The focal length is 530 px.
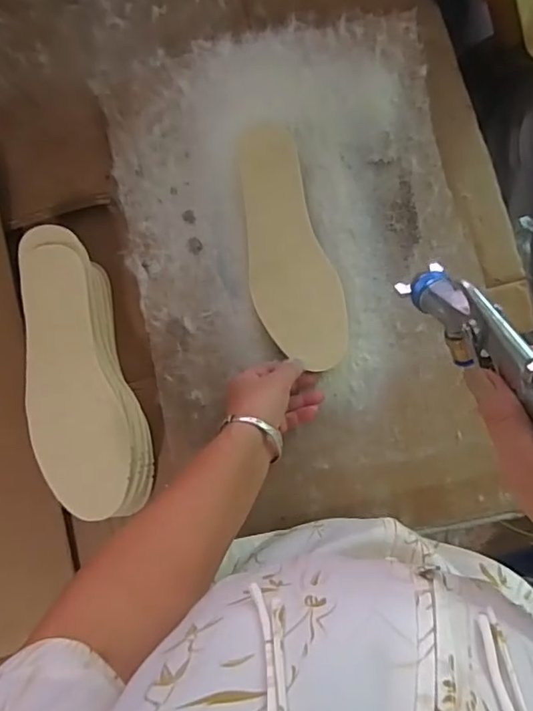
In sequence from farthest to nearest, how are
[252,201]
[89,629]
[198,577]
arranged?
1. [252,201]
2. [198,577]
3. [89,629]

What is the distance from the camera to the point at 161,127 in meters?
0.580

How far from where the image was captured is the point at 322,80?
58.3 centimetres

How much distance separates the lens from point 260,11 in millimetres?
620

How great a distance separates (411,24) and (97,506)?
60.4cm

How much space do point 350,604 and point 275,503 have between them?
0.982ft

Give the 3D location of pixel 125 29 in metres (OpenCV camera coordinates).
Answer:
(-0.165, -0.381, 0.625)

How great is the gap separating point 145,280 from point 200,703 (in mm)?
431

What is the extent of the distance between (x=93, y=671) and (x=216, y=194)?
0.450 m

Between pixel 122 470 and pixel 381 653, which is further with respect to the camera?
pixel 122 470

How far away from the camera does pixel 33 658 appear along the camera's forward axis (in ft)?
1.002

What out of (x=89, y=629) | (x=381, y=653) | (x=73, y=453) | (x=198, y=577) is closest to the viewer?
(x=381, y=653)

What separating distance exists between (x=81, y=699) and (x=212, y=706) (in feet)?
0.360

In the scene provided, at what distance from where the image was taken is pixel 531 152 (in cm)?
68.3

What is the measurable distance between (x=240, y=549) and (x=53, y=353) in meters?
0.267

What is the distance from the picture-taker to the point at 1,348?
705 mm

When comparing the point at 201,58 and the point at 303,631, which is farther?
the point at 201,58

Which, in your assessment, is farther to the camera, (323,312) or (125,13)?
(125,13)

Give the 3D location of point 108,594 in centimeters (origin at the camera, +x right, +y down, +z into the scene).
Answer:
(-10.6, 16.0, 35.7)

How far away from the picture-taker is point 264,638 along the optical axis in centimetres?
25.5

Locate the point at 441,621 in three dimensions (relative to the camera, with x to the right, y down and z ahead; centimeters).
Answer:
(8.8, 13.3, 26.8)

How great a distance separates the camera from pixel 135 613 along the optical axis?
354 mm

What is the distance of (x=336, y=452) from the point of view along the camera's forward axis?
0.576 metres
